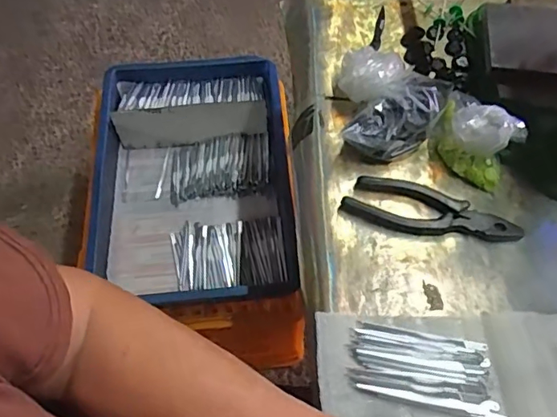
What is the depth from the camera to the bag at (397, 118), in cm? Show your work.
Opposite edges: (432, 79), (365, 157)
Actual span across the view ~ 10.6 cm
Apparent span = sqrt((432 - 365)**2 + (157 - 79)**2) = 103 px
Focal length ~ 520 px
Distance from the camera = focal length * actual span / apparent span = 520 * 10.6 / 103 = 53.5 cm
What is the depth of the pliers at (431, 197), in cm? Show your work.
Opposite edges: (344, 196), (519, 239)
Actual span across the view ~ 17.4 cm
Apparent span = sqrt((519 - 344)**2 + (239 - 196)**2) = 180 px
Distance from the camera = focal length * actual span / apparent span = 520 * 17.4 / 180 = 50.3 cm
